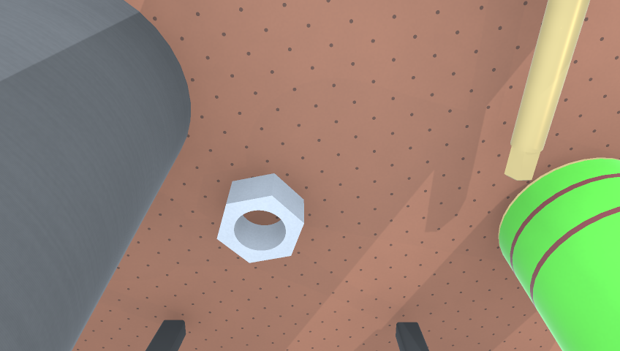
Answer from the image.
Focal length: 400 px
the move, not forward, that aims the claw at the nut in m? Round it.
Left 0.01 metres, then up 0.05 metres
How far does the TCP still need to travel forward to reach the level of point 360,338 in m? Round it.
Approx. 0.01 metres
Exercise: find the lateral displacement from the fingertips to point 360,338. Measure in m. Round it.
Right 0.03 metres
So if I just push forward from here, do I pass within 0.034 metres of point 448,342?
Nope
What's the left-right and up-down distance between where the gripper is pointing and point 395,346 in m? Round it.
Right 0.05 metres, then down 0.02 metres
